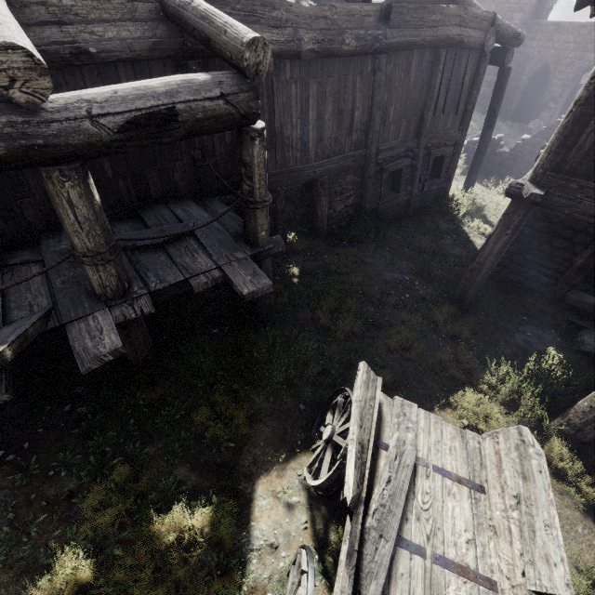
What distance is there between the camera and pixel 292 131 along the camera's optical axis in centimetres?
674

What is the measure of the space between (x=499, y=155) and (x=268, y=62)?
1753 centimetres

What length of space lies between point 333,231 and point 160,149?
17.5 feet

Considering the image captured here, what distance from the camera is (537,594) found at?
97.9 inches

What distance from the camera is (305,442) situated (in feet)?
13.5

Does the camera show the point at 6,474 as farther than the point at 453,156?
No

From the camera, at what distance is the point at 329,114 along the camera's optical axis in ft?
23.3

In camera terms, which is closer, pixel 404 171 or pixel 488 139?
pixel 404 171

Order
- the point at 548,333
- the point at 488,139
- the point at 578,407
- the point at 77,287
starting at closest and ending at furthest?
the point at 77,287 < the point at 578,407 < the point at 548,333 < the point at 488,139

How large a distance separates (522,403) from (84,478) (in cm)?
654

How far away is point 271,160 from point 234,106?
333 centimetres

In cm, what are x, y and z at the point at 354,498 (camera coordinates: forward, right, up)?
(260, 50, -176)

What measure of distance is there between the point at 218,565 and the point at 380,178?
31.7 feet

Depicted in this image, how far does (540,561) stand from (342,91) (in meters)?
8.43

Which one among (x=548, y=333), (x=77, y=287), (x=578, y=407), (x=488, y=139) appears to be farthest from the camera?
(x=488, y=139)

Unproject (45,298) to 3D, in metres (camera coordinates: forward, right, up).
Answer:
(3.95, -3.35, -0.02)

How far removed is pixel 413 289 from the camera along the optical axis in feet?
25.7

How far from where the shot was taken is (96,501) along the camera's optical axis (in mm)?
3158

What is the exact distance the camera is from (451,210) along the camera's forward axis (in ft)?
36.8

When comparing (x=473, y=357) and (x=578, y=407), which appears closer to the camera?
(x=578, y=407)

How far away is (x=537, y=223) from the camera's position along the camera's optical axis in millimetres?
7520

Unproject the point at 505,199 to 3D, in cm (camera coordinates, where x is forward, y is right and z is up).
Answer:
(1397, 976, 461)

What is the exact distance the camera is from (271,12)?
532cm
